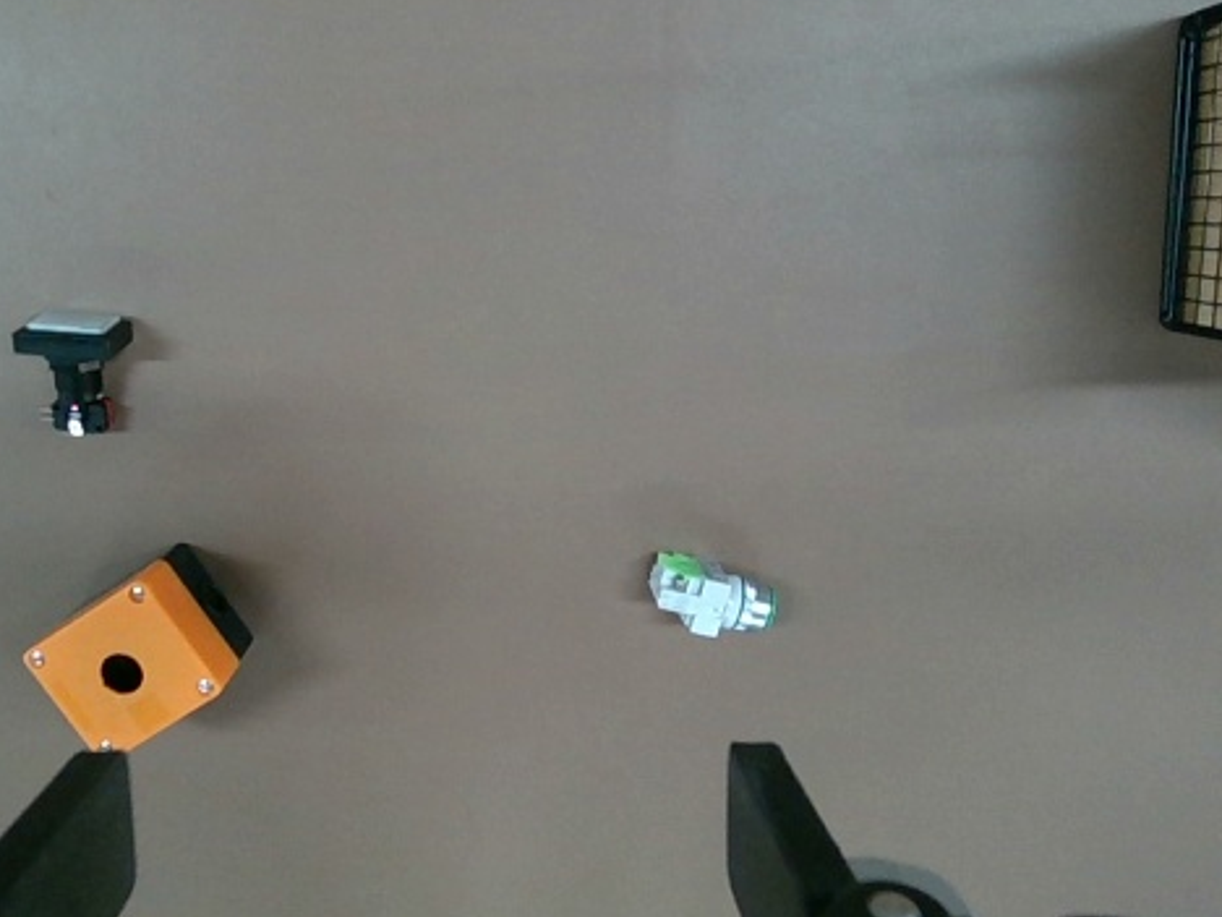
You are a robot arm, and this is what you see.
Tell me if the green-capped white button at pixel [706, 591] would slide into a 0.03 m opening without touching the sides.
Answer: no
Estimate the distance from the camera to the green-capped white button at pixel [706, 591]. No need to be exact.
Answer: 0.53 m
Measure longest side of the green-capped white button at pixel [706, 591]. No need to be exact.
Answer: 0.07 m
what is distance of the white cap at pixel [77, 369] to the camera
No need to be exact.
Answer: 0.53 m
